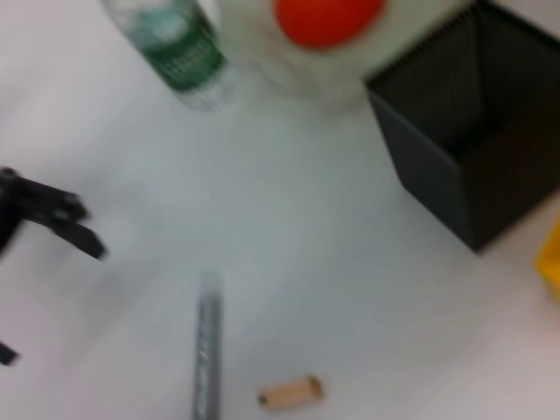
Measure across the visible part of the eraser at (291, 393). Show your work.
Actual size ≈ 3.9 cm
Endpoints: (259, 403), (321, 385)
Size in pixels = √((321 - 259)² + (403 - 385)²) = 65 px
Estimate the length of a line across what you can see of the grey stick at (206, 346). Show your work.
Actual size ≈ 1.6 cm
Endpoints: (195, 346), (220, 347)
Size in pixels = √((220 - 195)² + (347 - 346)²) = 25 px
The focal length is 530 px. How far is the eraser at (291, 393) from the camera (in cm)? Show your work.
Depth = focal length · actual size / size in pixels = 530 · 3.9 / 65 = 31.8 cm
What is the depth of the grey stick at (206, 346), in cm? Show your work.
Depth = focal length · actual size / size in pixels = 530 · 1.6 / 25 = 33.9 cm
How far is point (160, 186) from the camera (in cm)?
41.8
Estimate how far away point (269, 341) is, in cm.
32.6
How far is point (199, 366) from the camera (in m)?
0.333
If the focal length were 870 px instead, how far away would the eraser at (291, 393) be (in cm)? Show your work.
Depth = focal length · actual size / size in pixels = 870 · 3.9 / 65 = 52.2 cm
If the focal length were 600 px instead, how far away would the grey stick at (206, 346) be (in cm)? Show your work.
Depth = focal length · actual size / size in pixels = 600 · 1.6 / 25 = 38.4 cm
